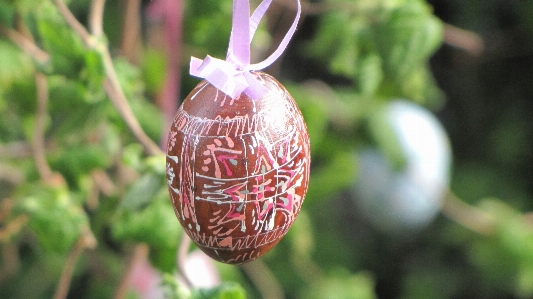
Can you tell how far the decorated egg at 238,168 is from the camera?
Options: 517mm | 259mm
259mm
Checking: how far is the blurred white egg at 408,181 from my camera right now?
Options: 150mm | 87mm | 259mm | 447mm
447mm
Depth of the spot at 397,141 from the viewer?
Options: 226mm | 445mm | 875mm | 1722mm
445mm
